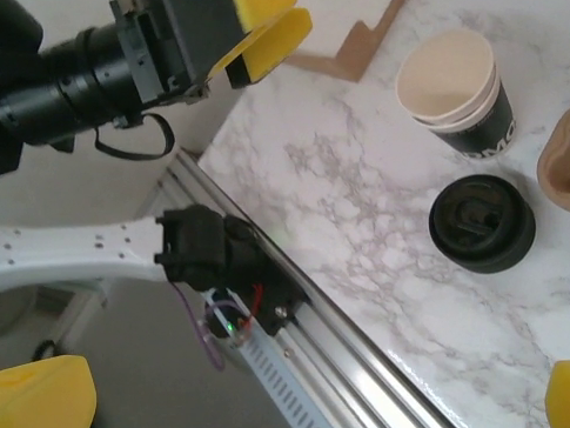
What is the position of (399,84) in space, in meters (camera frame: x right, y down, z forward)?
(0.104, -0.118, 0.411)

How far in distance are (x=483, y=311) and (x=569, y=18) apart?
1.037 ft

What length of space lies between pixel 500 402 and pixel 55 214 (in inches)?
27.67

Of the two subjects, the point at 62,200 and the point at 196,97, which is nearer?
the point at 196,97

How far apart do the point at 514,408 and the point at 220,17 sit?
384 mm

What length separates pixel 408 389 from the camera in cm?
45.2

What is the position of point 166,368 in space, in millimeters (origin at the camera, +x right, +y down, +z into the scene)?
(-171, 225, 690)

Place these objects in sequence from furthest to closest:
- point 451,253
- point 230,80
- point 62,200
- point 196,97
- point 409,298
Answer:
point 62,200
point 409,298
point 451,253
point 230,80
point 196,97

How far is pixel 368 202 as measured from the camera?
0.548 meters

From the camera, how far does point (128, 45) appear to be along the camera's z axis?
246mm

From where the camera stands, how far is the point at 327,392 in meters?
0.508

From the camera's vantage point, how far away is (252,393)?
57.6 cm

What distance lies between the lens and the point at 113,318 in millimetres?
820

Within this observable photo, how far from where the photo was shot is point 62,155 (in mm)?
739

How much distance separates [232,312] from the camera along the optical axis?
0.637 meters

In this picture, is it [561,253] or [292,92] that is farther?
[292,92]

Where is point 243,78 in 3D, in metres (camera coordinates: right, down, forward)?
(-0.030, -0.100, 0.342)

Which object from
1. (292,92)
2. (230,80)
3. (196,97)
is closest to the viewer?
(196,97)

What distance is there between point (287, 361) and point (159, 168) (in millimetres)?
449

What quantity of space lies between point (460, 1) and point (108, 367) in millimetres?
757

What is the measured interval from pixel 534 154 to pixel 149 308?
1.969 ft

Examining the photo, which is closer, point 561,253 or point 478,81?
point 478,81

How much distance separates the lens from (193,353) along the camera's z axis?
26.15 inches
